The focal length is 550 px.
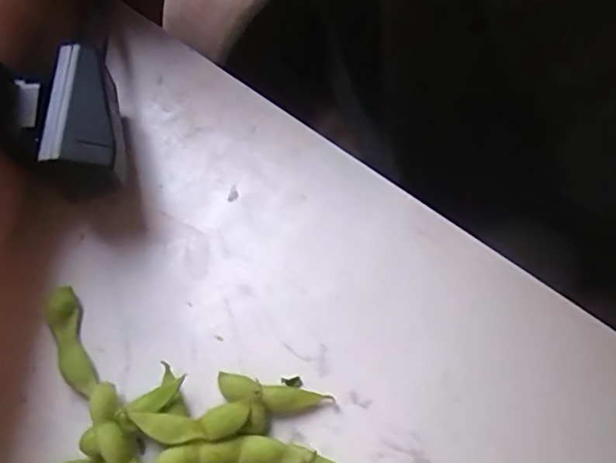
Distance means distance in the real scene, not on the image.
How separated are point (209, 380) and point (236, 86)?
153 millimetres

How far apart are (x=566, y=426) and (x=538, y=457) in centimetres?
1.7

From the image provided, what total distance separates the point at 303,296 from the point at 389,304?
0.126ft

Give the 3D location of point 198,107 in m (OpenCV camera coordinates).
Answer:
(-0.058, -0.066, 0.291)

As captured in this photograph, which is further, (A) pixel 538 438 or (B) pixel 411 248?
(B) pixel 411 248

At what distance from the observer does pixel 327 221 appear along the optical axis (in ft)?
0.853

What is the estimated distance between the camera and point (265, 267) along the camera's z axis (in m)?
0.253

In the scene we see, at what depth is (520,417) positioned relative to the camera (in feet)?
0.723

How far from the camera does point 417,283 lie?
245 mm

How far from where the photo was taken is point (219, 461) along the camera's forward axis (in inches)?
8.25

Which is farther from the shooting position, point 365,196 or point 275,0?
point 275,0

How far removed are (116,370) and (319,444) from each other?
3.62 inches

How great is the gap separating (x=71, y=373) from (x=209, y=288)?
0.067 meters

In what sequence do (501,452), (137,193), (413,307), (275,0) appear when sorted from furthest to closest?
(275,0), (137,193), (413,307), (501,452)

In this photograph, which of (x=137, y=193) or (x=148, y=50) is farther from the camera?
(x=148, y=50)

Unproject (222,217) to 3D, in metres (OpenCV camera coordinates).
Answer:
(-0.041, -0.007, 0.264)

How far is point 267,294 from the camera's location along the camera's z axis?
248 mm

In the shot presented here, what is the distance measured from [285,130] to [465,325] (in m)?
0.129

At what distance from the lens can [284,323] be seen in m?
0.241

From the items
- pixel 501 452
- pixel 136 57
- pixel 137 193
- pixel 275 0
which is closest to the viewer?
pixel 501 452

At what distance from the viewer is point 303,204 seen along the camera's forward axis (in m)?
0.264

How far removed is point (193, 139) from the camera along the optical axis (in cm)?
28.3

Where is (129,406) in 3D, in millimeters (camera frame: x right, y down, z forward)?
(-70, 69, 216)
